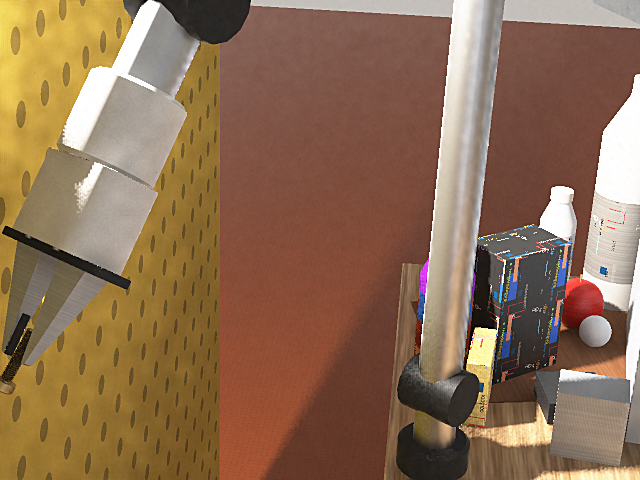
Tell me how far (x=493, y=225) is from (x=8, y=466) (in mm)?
2637

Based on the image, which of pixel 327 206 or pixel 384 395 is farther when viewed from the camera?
pixel 327 206

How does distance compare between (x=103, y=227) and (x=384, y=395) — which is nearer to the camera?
(x=103, y=227)

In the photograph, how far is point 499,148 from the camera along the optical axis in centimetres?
399.2

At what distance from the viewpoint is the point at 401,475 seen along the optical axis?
1179 millimetres

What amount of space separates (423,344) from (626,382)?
0.798 ft

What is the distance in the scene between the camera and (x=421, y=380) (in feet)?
3.74

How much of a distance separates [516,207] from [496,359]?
2209 millimetres

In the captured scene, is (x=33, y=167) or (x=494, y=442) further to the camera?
(x=494, y=442)

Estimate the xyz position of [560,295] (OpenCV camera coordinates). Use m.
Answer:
(0.285, 0.066, 1.355)

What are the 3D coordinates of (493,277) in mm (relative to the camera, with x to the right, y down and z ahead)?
(198, 43, 1304)

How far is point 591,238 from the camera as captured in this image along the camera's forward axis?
1.53 m

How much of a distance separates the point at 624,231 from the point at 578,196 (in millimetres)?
2153

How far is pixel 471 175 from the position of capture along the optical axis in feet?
3.44

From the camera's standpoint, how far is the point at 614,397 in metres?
1.19

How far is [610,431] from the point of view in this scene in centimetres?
119.4

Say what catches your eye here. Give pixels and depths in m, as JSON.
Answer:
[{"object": "bolt", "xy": [14, 366], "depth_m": 0.707}, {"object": "box", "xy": [483, 370], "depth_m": 1.235}]

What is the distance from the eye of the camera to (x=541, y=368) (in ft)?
4.55
